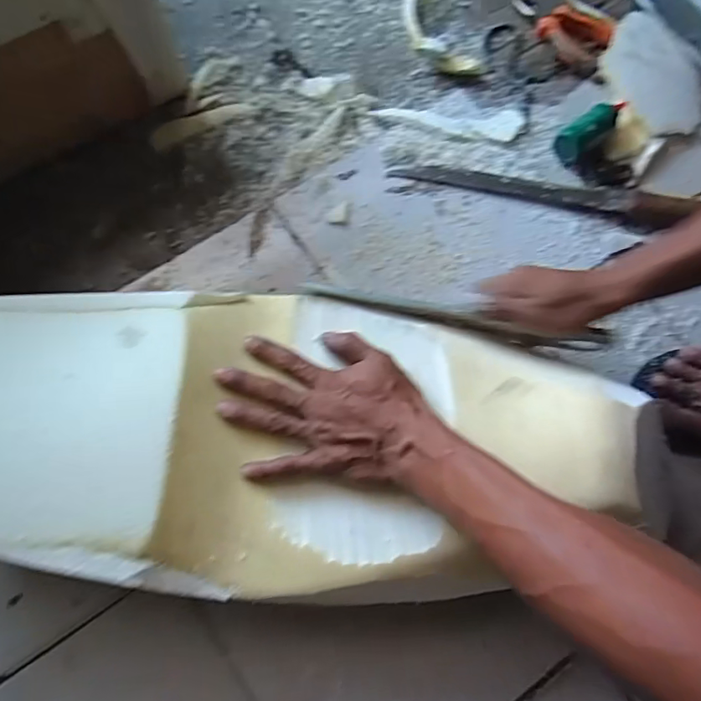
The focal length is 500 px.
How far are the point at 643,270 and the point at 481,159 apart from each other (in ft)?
0.93

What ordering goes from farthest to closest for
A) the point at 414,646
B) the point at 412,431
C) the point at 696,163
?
the point at 696,163 > the point at 414,646 > the point at 412,431

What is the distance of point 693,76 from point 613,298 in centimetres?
44.5

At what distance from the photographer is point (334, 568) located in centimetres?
40.3

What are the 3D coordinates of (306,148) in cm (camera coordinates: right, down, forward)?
(-5.6, -25.5, 64.0)

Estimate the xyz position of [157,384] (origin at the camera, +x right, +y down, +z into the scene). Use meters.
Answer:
(-0.164, 0.029, 0.428)

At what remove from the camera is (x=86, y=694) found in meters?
0.47

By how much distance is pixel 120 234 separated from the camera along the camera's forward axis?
0.61 meters

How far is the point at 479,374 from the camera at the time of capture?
1.440 ft

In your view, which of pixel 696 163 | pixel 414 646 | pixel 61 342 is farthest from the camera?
pixel 696 163

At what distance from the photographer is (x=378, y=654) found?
489 millimetres

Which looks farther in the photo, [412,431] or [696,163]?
[696,163]

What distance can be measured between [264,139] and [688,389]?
57.3 centimetres

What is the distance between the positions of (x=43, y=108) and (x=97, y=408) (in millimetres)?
361

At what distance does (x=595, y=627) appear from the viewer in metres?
0.24

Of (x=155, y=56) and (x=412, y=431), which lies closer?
(x=412, y=431)

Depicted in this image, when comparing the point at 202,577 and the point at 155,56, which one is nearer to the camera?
the point at 202,577

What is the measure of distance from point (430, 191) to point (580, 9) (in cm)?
35.1

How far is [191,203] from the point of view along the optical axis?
0.62 meters

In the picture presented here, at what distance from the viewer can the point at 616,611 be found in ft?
0.79

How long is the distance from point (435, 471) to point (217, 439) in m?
0.18

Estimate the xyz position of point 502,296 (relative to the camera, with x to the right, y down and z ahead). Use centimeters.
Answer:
(13.7, -4.9, 45.0)

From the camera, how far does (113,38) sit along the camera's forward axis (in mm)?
544
